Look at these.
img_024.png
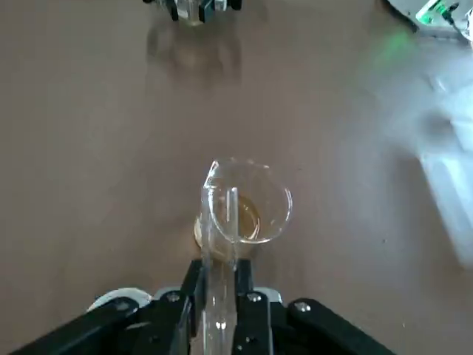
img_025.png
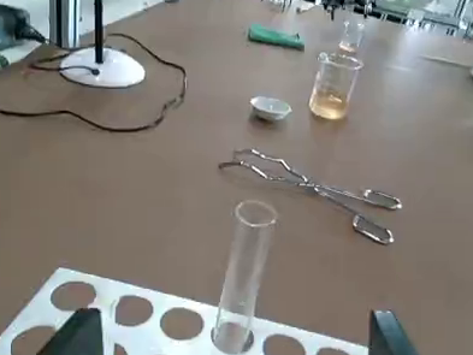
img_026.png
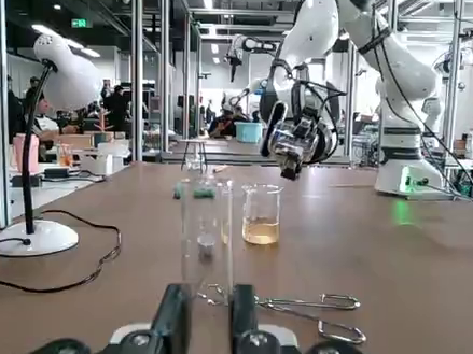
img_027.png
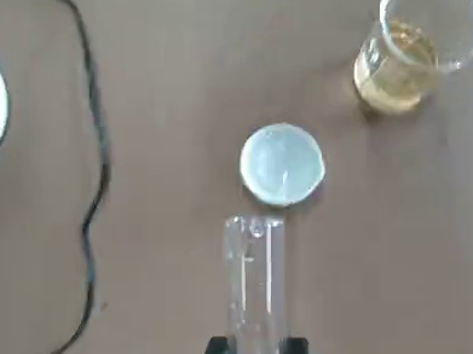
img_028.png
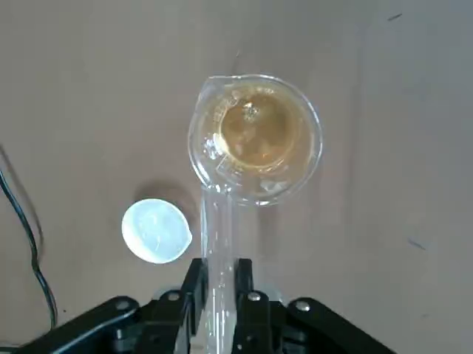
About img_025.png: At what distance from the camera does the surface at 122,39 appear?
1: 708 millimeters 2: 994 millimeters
2: 994 millimeters
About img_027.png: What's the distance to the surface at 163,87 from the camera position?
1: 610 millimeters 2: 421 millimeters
2: 421 millimeters
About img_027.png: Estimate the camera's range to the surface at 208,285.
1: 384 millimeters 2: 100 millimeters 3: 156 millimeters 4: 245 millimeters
1: 384 millimeters
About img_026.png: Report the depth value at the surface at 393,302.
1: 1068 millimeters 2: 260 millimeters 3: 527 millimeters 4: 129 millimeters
3: 527 millimeters
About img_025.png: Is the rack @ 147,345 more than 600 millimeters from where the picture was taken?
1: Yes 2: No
2: No
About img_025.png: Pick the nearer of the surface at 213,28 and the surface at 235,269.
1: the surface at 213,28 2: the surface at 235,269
2: the surface at 235,269
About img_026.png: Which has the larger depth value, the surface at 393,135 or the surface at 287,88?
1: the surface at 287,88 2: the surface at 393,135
2: the surface at 393,135
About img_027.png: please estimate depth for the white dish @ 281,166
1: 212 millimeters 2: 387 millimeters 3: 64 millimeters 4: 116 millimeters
2: 387 millimeters
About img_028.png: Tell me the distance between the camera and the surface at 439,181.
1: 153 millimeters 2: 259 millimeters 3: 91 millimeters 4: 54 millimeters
2: 259 millimeters
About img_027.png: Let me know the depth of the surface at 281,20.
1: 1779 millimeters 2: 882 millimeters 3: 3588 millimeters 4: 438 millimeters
4: 438 millimeters
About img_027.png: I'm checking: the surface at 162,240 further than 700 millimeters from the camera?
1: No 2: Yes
1: No
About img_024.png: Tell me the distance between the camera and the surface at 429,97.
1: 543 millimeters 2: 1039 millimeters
1: 543 millimeters
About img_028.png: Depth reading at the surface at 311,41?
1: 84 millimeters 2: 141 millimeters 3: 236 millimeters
3: 236 millimeters
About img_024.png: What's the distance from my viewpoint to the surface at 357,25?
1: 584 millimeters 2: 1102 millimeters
1: 584 millimeters
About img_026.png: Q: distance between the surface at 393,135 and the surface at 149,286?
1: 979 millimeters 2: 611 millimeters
1: 979 millimeters
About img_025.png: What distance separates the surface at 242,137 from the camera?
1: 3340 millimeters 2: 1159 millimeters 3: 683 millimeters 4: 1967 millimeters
3: 683 millimeters
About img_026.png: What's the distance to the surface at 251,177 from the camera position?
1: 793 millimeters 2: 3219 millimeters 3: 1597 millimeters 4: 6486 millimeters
3: 1597 millimeters
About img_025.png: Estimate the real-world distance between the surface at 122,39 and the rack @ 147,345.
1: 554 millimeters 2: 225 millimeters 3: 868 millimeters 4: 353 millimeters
3: 868 millimeters
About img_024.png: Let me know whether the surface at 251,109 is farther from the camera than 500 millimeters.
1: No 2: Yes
1: No
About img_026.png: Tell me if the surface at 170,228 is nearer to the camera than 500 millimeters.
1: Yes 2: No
2: No
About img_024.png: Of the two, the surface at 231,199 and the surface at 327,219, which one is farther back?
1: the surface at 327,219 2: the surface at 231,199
1: the surface at 327,219
